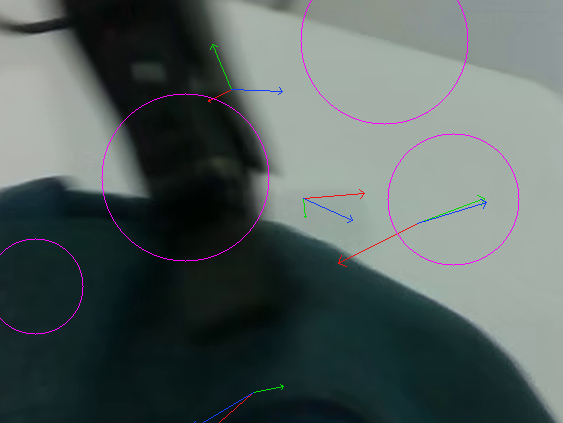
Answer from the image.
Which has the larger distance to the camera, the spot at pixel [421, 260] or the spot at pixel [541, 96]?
the spot at pixel [541, 96]
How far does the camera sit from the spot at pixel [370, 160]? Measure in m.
0.606 metres
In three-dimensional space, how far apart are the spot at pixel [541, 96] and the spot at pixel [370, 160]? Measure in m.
0.165 metres
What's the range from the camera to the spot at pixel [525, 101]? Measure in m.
0.704 metres
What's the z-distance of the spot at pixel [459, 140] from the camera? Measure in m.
0.649 metres
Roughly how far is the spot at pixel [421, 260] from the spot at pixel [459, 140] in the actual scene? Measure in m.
0.114 metres
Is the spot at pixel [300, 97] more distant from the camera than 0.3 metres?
yes
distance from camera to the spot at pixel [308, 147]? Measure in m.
0.594 metres
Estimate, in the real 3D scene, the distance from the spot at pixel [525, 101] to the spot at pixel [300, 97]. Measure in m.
0.167 metres
